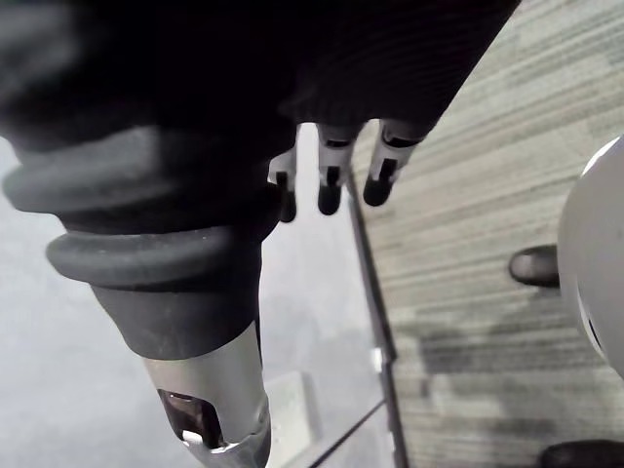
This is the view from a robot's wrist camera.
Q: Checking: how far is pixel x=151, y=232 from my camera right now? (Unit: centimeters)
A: 5.3 centimeters
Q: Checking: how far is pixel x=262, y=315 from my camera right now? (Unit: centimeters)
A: 32.5 centimeters
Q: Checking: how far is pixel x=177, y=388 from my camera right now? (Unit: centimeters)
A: 7.0 centimeters
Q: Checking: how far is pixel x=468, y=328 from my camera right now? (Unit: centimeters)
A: 53.7 centimeters
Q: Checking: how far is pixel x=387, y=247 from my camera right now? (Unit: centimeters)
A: 62.7 centimeters
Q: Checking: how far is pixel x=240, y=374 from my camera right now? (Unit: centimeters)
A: 7.7 centimeters
